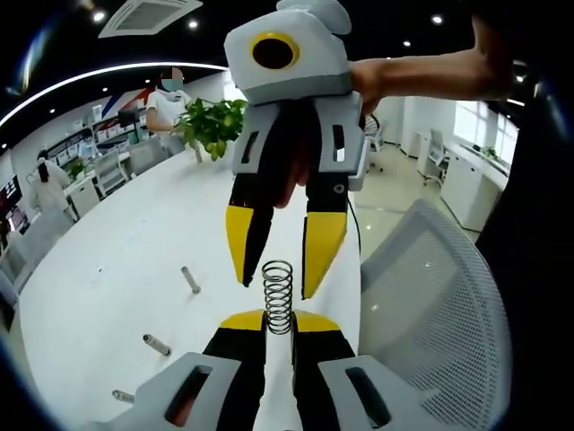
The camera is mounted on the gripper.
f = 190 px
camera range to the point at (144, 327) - 0.219 meters.
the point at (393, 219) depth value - 1.816 meters.
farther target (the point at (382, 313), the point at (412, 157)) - The point at (412, 157).
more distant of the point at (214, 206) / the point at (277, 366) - The point at (214, 206).
